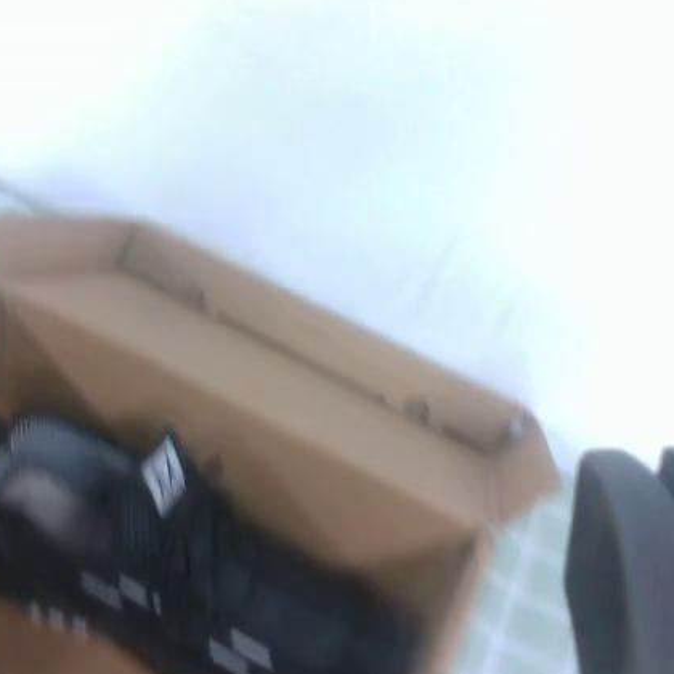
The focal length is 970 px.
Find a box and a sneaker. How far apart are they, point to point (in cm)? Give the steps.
Box: pixel (384, 462), depth ≈ 55.2 cm
Sneaker: pixel (117, 546), depth ≈ 51.9 cm
Gap across the image ≈ 15.1 cm
Depth gap = 55.2 − 51.9 = 3.3 cm
Distance = √(gap across the image² + depth gap²) = √(15.1² + 3.3²) = 15.5 cm
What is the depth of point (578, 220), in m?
0.591
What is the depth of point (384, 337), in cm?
70.2
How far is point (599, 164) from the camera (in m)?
0.563
